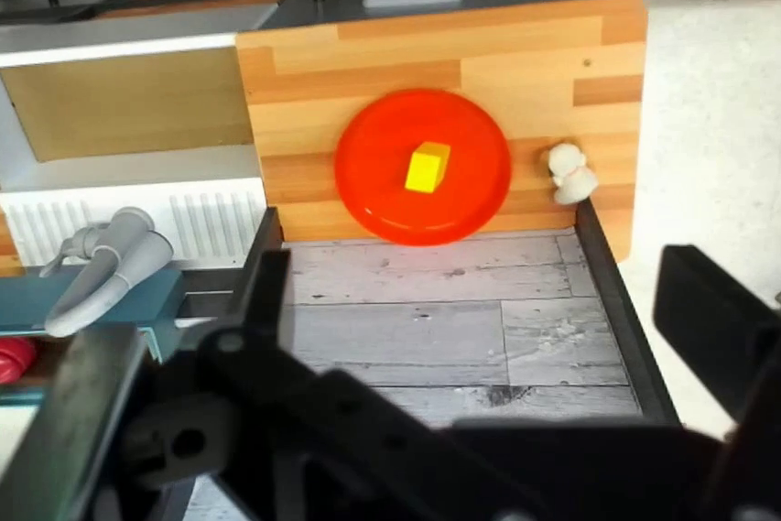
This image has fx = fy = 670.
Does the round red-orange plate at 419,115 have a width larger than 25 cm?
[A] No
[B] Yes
[A]
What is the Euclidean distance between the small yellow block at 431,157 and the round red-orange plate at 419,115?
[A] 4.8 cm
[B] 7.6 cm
[A]
